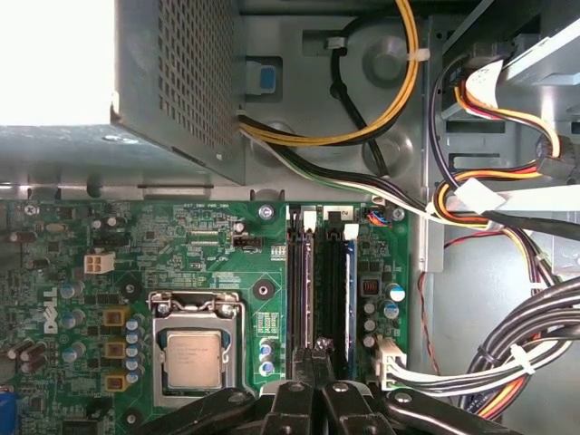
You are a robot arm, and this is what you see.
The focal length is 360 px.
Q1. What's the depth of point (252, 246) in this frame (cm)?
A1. 19.9 centimetres.

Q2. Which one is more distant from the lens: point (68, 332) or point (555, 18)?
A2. Point (68, 332).

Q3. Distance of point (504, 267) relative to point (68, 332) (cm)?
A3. 25.6 centimetres.

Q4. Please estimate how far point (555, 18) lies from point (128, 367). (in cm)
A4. 23.8 centimetres.

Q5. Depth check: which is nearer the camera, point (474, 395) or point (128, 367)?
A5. Point (474, 395).

